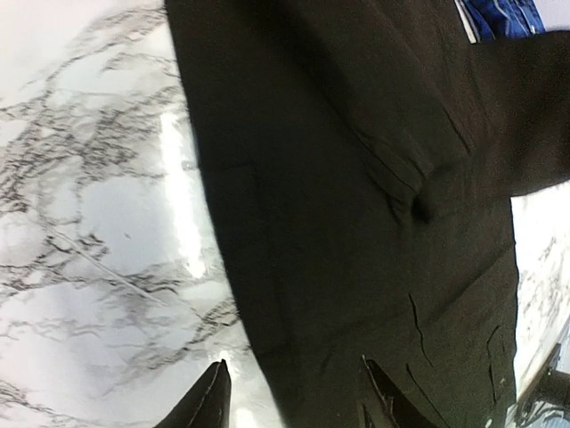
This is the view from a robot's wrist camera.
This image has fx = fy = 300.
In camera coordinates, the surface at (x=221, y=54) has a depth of 124 millimeters.
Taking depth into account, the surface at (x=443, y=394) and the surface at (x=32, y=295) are 283 millimeters apart.
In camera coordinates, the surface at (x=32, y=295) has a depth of 93 millimeters.
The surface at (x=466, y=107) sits 206 millimeters from the camera.
